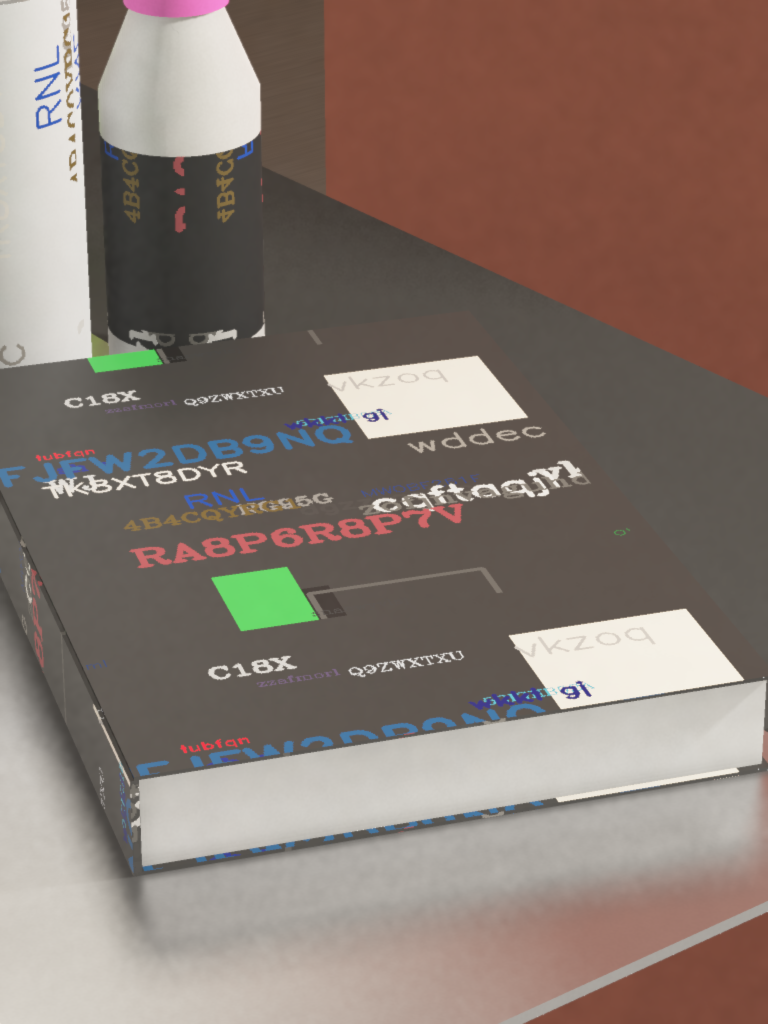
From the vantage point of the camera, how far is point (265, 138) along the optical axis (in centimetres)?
349.1

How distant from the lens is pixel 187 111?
939mm

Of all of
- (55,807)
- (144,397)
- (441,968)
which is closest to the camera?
(441,968)

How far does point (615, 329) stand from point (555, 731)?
28.6cm

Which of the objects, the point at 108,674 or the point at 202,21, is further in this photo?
the point at 202,21

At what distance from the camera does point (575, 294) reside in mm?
1292

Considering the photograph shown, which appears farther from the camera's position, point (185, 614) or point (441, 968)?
point (185, 614)

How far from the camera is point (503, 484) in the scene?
2.847 feet

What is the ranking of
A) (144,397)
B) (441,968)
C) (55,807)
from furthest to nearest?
1. (144,397)
2. (55,807)
3. (441,968)

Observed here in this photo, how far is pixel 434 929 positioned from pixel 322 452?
0.192 m

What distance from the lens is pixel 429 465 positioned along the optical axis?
0.878 metres

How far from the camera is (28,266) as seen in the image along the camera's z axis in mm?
933

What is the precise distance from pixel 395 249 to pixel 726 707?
34.6 cm

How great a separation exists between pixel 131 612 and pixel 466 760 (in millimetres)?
96

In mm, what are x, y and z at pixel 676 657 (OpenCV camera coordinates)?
(69, 34, 785)

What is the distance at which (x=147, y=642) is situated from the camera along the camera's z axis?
31.17 inches

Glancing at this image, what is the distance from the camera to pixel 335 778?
755mm

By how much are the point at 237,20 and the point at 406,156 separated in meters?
2.531

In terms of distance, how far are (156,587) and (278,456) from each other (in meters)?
0.079

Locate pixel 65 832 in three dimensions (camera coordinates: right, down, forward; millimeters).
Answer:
(-73, 74, 765)

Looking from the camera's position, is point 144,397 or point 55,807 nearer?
point 55,807

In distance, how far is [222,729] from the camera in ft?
2.477

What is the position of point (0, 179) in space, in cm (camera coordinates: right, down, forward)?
(-10.6, -9.2, 91.9)
